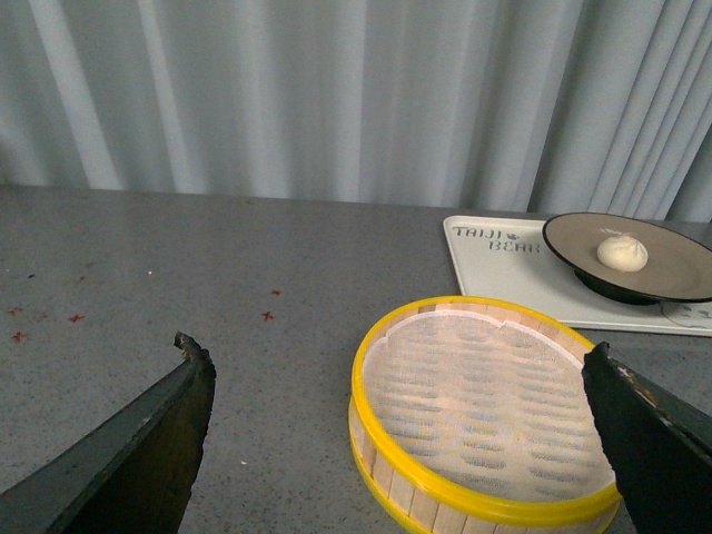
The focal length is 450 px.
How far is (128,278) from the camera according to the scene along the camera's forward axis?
56.3 cm

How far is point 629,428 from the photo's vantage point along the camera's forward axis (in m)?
0.084

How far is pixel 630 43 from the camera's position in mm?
611

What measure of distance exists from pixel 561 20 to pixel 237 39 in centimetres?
45.7

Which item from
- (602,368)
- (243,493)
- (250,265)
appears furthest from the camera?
(250,265)

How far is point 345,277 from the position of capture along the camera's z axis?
58.0 cm

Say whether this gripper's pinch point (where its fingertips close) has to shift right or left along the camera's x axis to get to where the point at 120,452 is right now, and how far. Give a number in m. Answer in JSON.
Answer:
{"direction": "left", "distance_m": 0.046}

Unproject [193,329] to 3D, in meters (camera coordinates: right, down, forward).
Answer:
(-0.176, 0.061, 0.480)

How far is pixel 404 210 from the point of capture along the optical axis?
0.784 meters

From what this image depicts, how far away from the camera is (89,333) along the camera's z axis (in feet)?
1.538

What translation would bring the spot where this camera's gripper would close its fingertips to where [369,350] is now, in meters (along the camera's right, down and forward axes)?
(0.002, 0.048, 0.280)

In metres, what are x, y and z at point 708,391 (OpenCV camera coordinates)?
(0.346, 0.115, 0.431)

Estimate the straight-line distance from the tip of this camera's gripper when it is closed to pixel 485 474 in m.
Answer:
0.270

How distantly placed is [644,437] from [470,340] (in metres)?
0.367

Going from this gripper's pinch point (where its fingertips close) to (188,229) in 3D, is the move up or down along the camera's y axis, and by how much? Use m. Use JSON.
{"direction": "up", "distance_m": 0.087}

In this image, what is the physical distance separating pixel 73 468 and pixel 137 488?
0.010 metres

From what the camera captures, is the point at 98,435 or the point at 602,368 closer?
the point at 98,435

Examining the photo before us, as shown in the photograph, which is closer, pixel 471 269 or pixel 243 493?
pixel 243 493

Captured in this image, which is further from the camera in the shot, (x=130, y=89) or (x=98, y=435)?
(x=130, y=89)

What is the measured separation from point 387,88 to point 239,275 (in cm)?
37.8

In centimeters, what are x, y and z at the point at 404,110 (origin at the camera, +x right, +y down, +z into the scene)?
(7.9, -26.4, 71.8)

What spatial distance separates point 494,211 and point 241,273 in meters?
0.455

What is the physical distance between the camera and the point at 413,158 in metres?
0.756

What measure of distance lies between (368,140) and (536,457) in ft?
1.806

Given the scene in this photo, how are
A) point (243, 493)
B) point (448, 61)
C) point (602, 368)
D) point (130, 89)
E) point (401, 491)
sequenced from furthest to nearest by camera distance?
point (130, 89)
point (448, 61)
point (243, 493)
point (401, 491)
point (602, 368)

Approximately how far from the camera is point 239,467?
1.112 feet

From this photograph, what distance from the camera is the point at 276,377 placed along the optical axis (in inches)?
16.63
